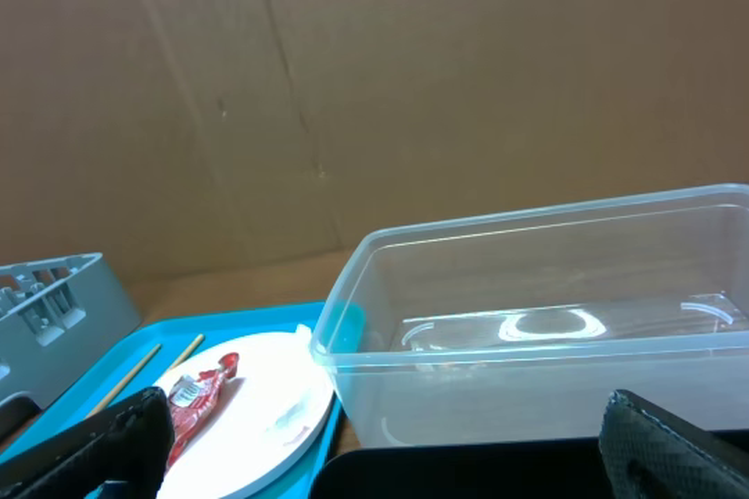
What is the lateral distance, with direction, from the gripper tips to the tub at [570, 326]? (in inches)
right 6 inches
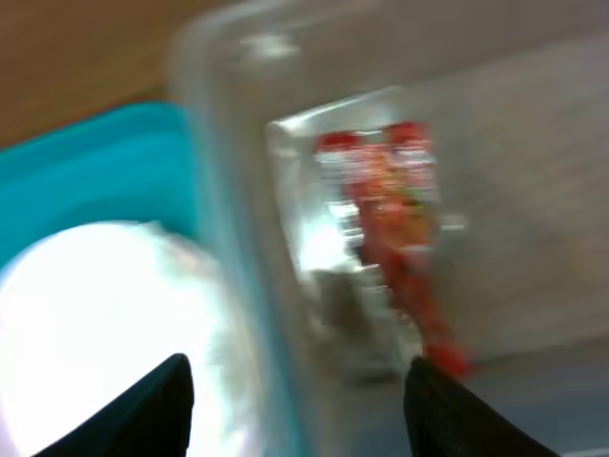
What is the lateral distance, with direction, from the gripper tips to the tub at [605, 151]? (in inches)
right 6 inches
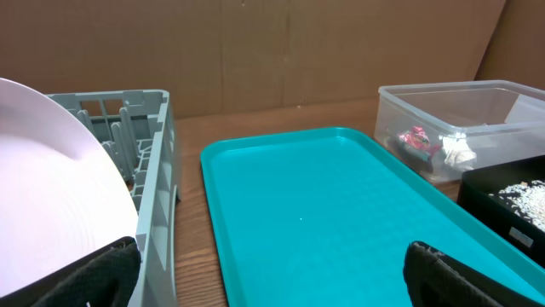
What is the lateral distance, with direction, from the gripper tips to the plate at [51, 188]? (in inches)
left 6 inches
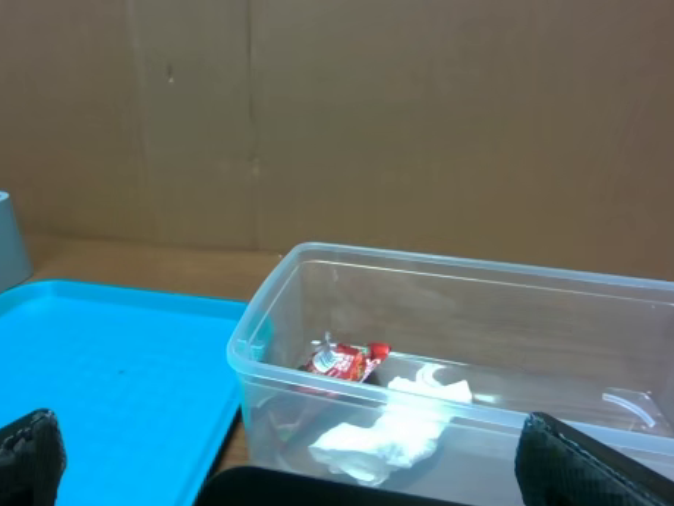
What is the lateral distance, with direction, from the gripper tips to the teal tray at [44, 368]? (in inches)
left 8 inches
